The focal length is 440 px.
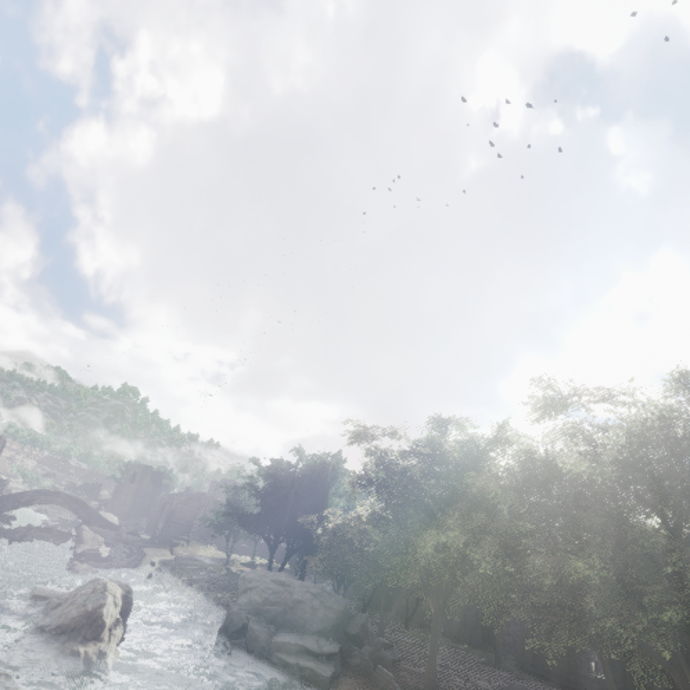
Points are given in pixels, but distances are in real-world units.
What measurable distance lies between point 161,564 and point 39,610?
24.6m

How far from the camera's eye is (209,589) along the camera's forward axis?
110 feet

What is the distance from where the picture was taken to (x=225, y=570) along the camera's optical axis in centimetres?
4018

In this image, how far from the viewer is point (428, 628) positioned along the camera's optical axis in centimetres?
3600

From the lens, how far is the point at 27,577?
30.3 meters

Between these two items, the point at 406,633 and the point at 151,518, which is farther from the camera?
the point at 151,518

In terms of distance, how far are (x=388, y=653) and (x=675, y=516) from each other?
15.8 m

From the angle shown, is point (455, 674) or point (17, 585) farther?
point (17, 585)

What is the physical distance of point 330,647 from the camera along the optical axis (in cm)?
2080

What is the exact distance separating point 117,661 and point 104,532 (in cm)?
3856

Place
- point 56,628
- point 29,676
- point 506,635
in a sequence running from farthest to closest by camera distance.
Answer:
point 506,635 → point 56,628 → point 29,676

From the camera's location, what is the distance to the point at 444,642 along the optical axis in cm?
3100

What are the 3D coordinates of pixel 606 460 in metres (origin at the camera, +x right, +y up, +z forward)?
(7.53, -3.48, 12.78)

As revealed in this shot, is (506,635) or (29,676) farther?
(506,635)

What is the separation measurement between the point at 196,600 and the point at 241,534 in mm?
15348

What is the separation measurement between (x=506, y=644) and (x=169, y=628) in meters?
26.5

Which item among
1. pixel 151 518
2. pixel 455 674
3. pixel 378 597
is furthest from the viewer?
pixel 151 518

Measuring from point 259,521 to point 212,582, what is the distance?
22.3 ft

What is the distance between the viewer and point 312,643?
2102 cm

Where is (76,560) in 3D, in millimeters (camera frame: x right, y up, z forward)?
(-25435, -20753, 39915)

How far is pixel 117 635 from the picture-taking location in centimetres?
1724

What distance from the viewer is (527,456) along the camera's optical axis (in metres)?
17.0

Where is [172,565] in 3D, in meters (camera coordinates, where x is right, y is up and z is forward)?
(-16.96, -22.03, 41.49)
